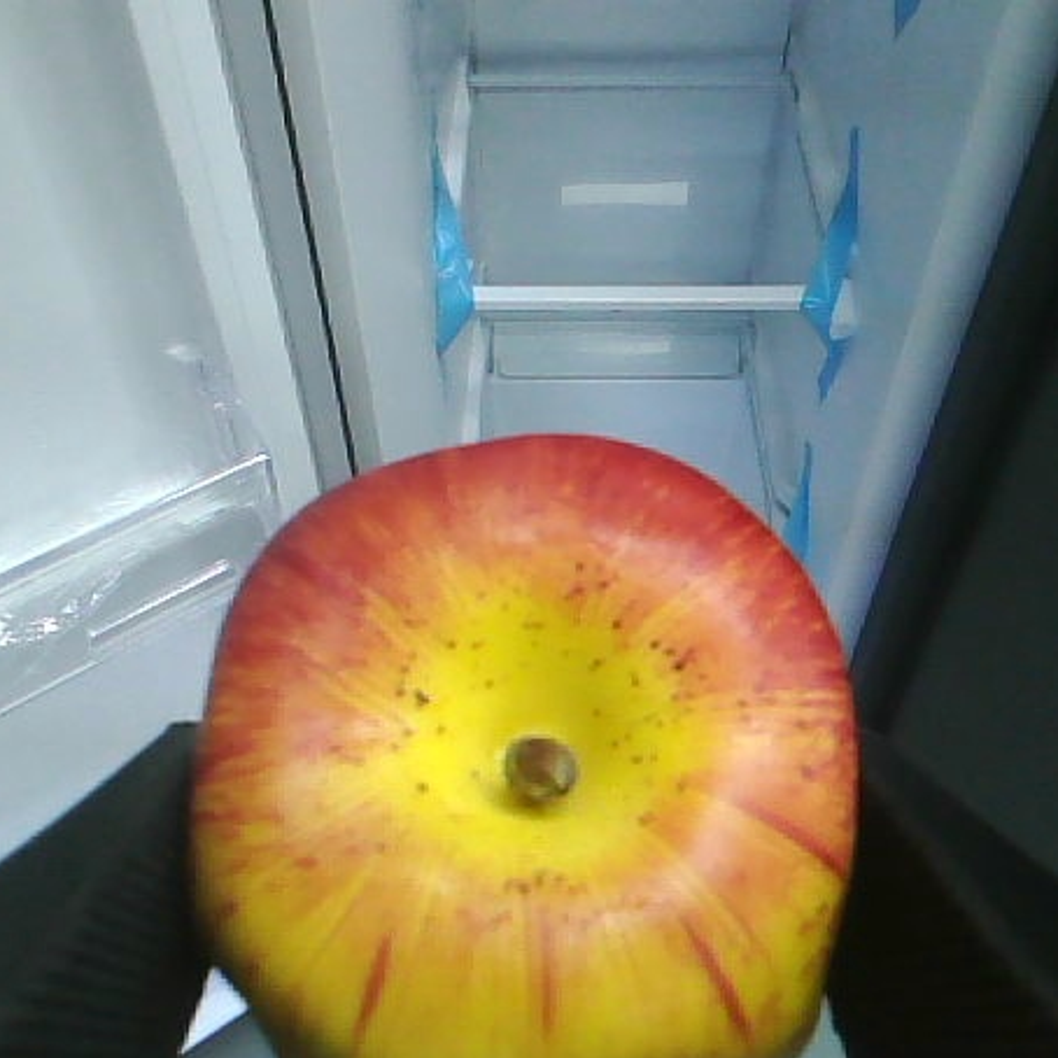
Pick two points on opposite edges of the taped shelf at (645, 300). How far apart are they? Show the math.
True size ≈ 22.5 cm
Opposite edges: (474, 300), (800, 300)
Size in the image = 800 - 474 = 326 px
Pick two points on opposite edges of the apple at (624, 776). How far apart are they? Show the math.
True size ≈ 5.5 cm
Opposite edges: (196, 776), (856, 776)
Size in the image = 856 - 196 = 660 px
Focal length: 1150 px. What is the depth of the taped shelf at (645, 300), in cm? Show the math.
Depth = focal length · true size / size in the image = 1150 · 22.5 / 326 = 79.4 cm
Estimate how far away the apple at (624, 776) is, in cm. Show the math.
Depth = focal length · true size / size in the image = 1150 · 5.5 / 660 = 9.6 cm
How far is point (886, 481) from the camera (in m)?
0.76
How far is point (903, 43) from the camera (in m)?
0.69
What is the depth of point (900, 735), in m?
0.81
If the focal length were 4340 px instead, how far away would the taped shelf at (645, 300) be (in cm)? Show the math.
Depth = focal length · true size / size in the image = 4340 · 22.5 / 326 = 299.5 cm
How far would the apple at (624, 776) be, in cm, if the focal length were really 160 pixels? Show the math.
Depth = focal length · true size / size in the image = 160 · 5.5 / 660 = 1.3 cm
